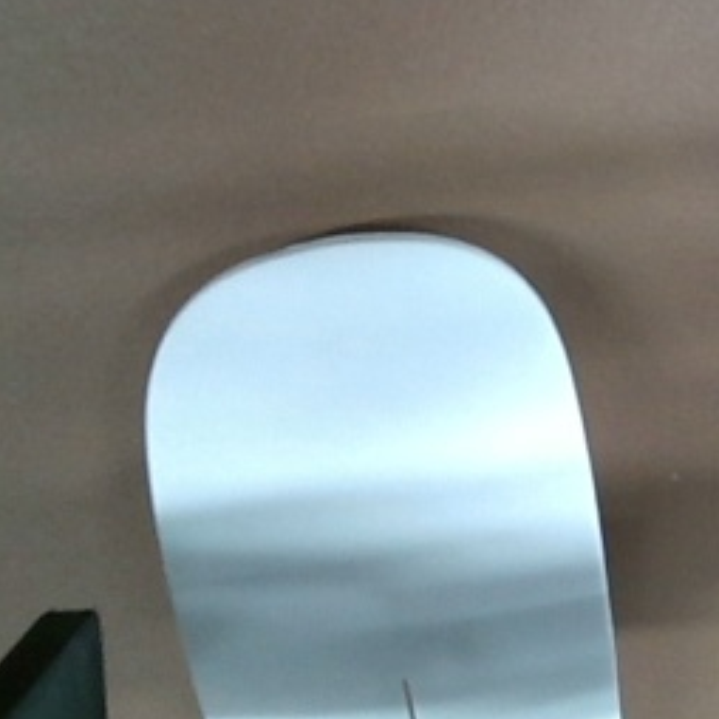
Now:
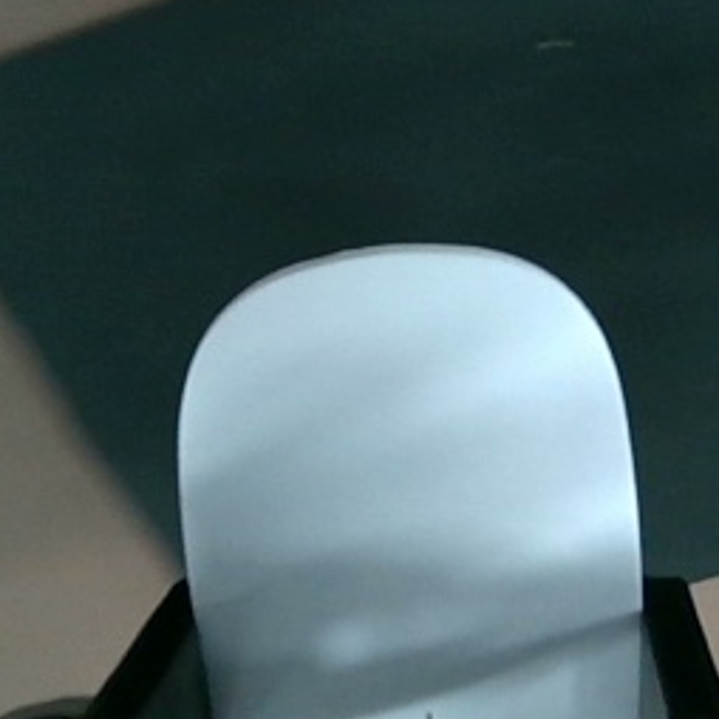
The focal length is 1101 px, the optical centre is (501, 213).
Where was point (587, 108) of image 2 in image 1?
out of view
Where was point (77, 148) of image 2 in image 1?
out of view
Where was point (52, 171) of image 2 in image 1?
out of view
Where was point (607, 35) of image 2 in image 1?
out of view
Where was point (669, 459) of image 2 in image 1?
out of view
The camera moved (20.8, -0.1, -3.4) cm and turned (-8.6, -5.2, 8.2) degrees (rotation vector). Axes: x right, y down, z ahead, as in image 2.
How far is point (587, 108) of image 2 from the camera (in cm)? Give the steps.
Same point in image 1: out of view, so can't triangulate
Depth ~ 19.9 cm
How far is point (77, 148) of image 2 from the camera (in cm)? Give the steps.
Same point in image 1: out of view, so can't triangulate
Depth ~ 19.7 cm
